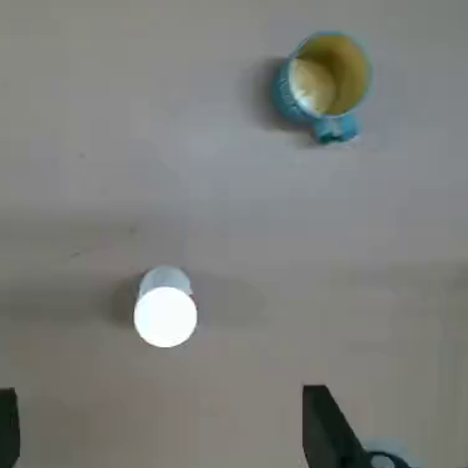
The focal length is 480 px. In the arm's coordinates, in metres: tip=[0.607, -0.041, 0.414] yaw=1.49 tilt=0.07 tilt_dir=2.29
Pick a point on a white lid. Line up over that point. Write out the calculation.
White lid: at (166, 311)
Going straight down, the gripper lands at: (167, 245)
Offset right in the picture ≈ 0.000 m
Offset up in the picture ≈ -0.044 m
Picture right, in the arm's axes = (cos(yaw), sin(yaw)) = (cos(1.49), sin(1.49)) = (0.081, 0.997)
Picture up, in the arm's axes = (-sin(yaw), cos(yaw)) = (-0.997, 0.081)
Move = offset right * picture right + offset up * picture up = 0.000 * (0.081, 0.997) + (-0.044) * (-0.997, 0.081) = (0.044, -0.004) m
New position = tip + move = (0.607, -0.041) + (0.044, -0.004) = (0.651, -0.045) m
Distance to move = sqrt(0.044^2 + (-0.004)^2) = 0.044 m
Lined up to begin with (within 0.02 m)? 0.044 >= 0.02, so no
